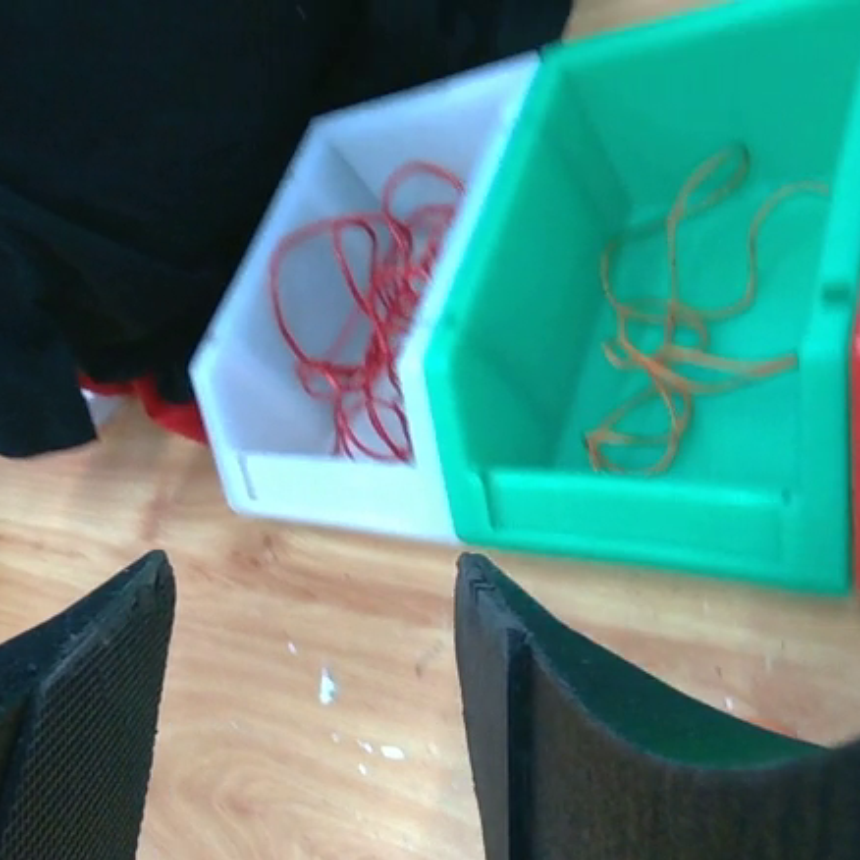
Q1. If the image were rotated 180 degrees, which side would the green plastic bin located at (758,73) be on, left or right?
A1. left

Q2. Because of the green plastic bin located at (758,73), which side of the frame is the safe lane, left or right?
A2. left

